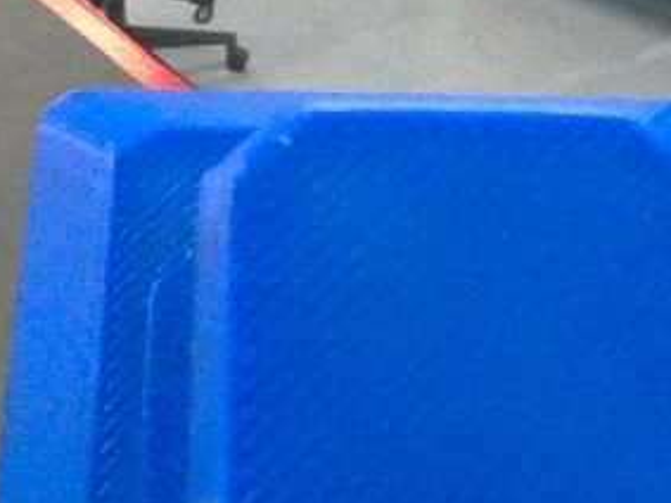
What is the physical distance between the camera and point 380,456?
6.1 centimetres

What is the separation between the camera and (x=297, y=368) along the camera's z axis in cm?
6.2

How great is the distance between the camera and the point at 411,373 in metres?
0.064

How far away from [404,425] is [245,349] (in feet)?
0.037

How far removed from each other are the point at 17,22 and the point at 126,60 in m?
0.120

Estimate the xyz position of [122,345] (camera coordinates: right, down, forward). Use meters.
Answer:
(-0.016, 0.007, 0.072)

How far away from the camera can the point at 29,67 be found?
745mm

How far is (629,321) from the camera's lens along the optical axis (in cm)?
6.6

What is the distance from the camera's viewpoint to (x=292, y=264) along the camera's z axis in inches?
2.53

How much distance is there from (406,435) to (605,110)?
2.8 centimetres

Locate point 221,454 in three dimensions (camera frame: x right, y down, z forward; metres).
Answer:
(-0.007, 0.012, 0.058)

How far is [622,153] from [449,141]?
0.012 metres

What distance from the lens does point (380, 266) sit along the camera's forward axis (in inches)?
2.59

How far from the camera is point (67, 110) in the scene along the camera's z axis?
0.076m

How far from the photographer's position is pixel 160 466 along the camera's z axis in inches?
2.75

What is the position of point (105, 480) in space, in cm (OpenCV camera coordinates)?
(-1.7, 1.7, 7.0)
